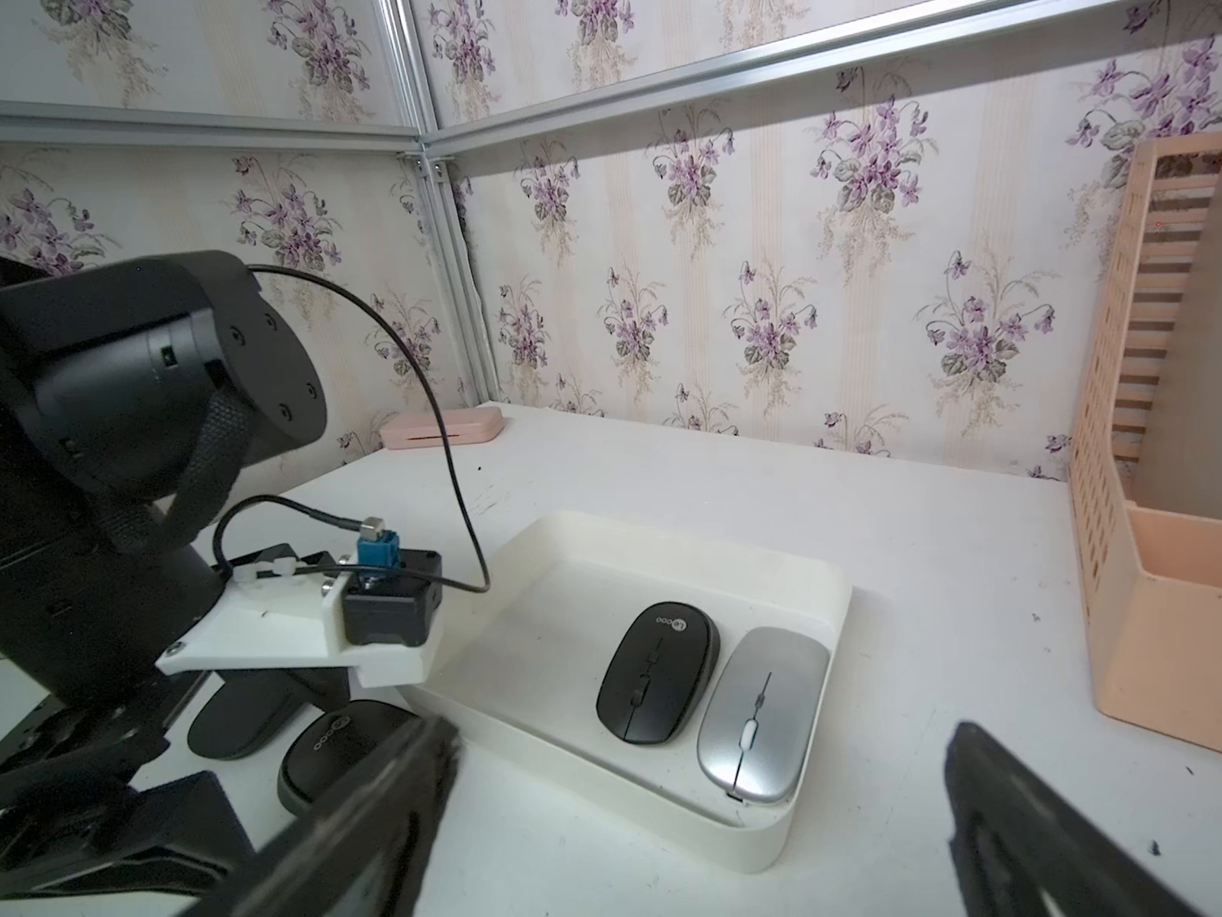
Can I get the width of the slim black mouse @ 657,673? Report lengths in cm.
6 centimeters
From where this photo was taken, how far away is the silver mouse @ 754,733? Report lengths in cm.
27 centimeters
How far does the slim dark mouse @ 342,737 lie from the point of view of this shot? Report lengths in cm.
30 centimeters
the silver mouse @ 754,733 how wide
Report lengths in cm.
6 centimeters
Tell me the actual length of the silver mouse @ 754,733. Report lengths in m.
0.10 meters
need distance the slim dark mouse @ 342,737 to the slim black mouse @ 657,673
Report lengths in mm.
187 millimeters
